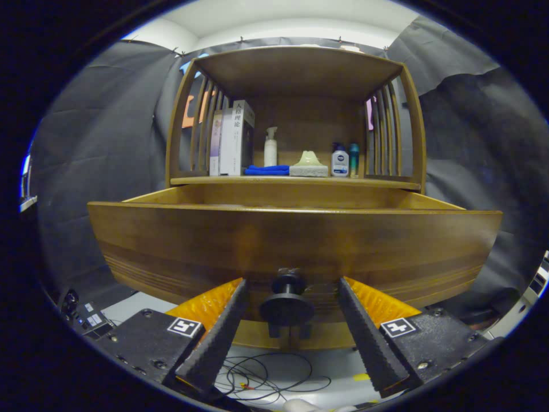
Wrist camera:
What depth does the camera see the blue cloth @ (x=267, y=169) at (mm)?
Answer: Roughly 523 mm from the viewpoint.
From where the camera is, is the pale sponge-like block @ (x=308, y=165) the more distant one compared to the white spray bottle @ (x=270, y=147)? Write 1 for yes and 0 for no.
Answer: 0
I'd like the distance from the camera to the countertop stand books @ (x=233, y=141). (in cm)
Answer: Looks like 50.0 cm.
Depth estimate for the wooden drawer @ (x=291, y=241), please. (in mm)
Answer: I'd estimate 133 mm.
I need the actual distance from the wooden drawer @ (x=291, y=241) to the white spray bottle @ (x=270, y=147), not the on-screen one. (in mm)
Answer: roughly 539 mm
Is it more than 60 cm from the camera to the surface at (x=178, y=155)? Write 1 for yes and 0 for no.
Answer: 0
